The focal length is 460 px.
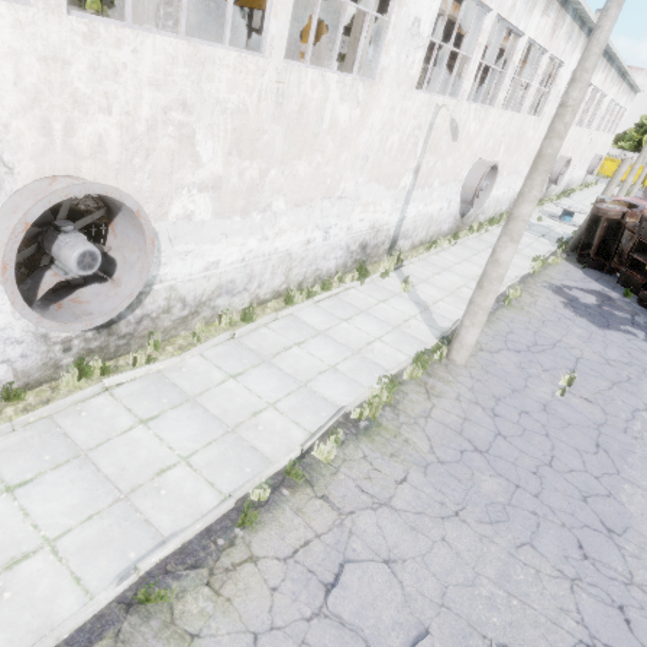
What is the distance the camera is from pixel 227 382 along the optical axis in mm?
8657

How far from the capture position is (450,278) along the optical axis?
54.2 ft

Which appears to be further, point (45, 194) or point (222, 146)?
point (222, 146)

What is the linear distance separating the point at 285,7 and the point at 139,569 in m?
8.89

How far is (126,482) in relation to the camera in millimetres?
6266

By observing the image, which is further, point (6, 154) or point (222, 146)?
point (222, 146)

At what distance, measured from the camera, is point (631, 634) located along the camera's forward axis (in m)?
6.26

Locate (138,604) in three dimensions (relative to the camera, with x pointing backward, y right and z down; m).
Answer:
(-5.00, -2.05, 3.09)

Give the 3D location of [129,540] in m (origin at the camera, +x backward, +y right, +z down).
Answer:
(-5.58, -2.40, 2.67)

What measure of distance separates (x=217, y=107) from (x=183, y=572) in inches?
277

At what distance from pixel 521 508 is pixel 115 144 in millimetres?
8464

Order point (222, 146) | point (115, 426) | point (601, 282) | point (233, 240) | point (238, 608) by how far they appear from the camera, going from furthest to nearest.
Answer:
point (601, 282)
point (233, 240)
point (222, 146)
point (115, 426)
point (238, 608)

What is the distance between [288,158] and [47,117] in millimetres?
5131

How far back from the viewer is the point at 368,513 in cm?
687

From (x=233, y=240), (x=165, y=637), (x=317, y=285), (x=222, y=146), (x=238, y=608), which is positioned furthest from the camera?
(x=317, y=285)

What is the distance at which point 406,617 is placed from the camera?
567cm

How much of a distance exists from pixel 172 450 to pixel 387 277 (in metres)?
10.00

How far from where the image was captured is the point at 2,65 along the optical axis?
5.05 meters

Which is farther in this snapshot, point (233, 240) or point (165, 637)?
point (233, 240)

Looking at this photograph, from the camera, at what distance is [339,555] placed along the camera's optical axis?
616 cm

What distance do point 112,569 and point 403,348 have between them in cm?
787

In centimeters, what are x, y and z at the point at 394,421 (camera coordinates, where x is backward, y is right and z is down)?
(-885, 131, 185)

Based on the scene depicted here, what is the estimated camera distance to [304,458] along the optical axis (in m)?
7.49
